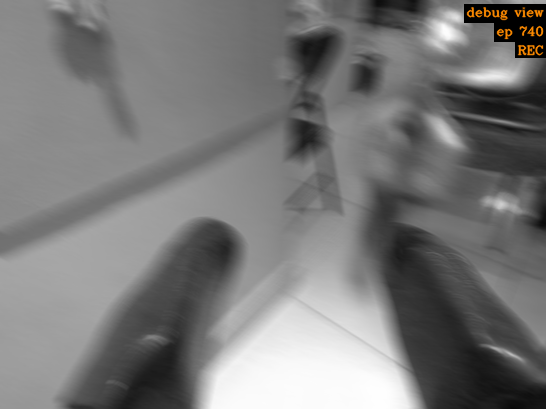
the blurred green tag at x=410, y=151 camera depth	0.076 meters
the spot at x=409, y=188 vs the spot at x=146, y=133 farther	the spot at x=146, y=133
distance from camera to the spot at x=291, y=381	0.859 meters
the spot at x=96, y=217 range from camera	0.510 meters
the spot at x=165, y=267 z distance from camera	0.074 meters
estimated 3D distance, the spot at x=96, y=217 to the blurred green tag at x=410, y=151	0.526 meters
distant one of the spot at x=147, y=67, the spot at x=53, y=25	the spot at x=147, y=67
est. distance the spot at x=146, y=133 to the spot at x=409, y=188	0.497 meters
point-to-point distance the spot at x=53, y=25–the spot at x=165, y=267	0.430 meters
